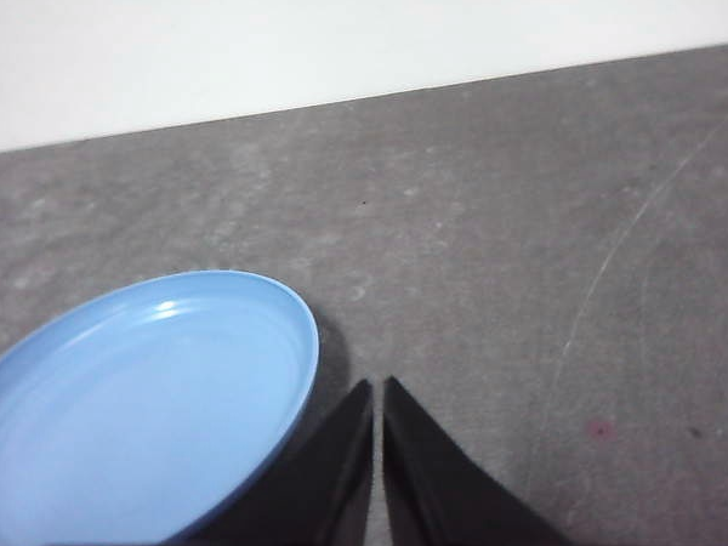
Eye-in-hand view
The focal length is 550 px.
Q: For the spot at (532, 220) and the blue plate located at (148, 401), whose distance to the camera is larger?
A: The spot at (532, 220).
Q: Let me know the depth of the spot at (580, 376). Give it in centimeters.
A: 26.7 centimetres.
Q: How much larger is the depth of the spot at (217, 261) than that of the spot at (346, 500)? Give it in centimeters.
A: 34.3 centimetres.
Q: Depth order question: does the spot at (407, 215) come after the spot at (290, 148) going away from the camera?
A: No.
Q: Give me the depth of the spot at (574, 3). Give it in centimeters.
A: 61.3 centimetres.
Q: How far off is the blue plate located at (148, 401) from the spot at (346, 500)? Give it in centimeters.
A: 25.3 centimetres.
